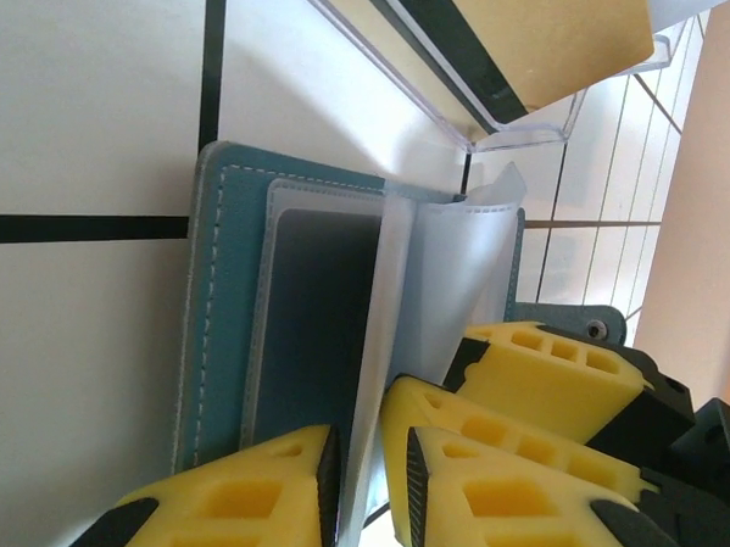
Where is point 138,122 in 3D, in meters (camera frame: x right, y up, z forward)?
(-0.036, 0.024, 0.076)

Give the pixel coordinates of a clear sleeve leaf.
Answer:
(375, 345)

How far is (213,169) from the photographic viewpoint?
0.08m

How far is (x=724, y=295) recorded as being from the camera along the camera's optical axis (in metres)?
0.57

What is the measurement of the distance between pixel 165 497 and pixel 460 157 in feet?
0.42

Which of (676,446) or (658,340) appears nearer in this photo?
(676,446)

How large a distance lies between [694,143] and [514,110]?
0.57m

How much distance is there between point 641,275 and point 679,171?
0.559 feet

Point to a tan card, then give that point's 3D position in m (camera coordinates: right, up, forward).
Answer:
[528,33], at (0.038, 0.057, 0.112)

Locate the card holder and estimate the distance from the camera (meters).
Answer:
[217,321], 0.085 meters

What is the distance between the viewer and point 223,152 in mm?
81

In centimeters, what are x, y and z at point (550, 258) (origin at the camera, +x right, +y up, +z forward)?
(9.8, 0.8, 25.3)

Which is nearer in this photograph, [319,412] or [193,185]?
[193,185]

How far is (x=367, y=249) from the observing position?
11.8cm

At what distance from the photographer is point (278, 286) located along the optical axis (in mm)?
94

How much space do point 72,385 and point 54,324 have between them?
1.1 centimetres

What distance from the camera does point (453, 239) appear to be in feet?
0.43

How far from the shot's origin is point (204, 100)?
0.276 feet

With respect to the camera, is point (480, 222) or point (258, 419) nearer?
point (258, 419)

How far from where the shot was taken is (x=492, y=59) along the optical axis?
0.392 ft

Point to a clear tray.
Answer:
(516,129)
